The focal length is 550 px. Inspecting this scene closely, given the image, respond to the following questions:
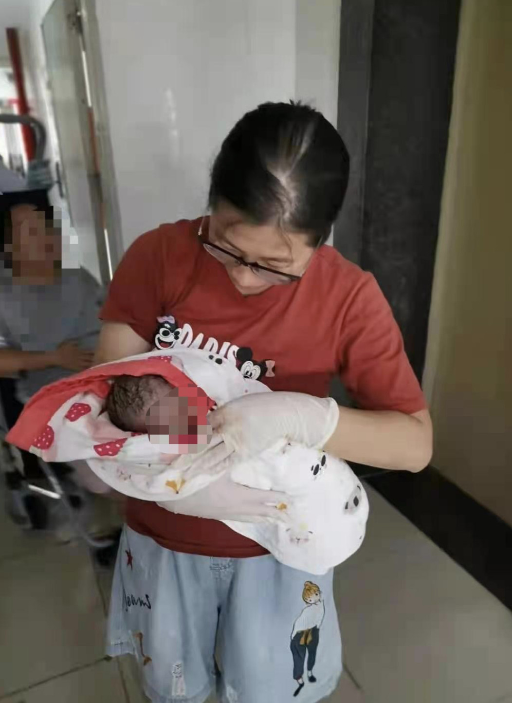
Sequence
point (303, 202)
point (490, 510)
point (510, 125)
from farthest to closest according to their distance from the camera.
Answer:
point (490, 510) → point (510, 125) → point (303, 202)

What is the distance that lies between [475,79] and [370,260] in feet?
1.79

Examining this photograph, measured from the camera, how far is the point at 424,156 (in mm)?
1557

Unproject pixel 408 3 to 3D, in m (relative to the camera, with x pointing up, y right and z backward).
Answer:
(0.88, 0.39, -1.40)

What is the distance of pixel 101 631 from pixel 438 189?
5.07 feet

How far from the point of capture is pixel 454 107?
5.07ft

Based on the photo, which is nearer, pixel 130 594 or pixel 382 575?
pixel 130 594

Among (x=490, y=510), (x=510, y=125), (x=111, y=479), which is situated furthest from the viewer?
(x=490, y=510)

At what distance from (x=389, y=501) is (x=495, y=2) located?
4.90 feet

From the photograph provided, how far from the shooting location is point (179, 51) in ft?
4.53

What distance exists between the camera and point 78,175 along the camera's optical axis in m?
2.14

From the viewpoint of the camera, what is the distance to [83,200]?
2004 millimetres

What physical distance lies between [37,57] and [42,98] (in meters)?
0.24

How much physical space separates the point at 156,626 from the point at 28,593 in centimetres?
94

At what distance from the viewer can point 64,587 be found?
5.23 feet

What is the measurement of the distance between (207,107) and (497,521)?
145 cm

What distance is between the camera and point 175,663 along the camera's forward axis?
2.82 ft

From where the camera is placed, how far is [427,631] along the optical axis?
1441 millimetres

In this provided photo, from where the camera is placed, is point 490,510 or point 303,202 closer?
point 303,202

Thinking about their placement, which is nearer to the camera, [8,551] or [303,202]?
[303,202]

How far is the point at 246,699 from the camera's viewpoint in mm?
848

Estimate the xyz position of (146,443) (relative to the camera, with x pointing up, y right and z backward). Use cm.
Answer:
(-12, -14, -70)

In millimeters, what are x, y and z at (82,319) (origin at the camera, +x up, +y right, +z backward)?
(84, -448, -1427)
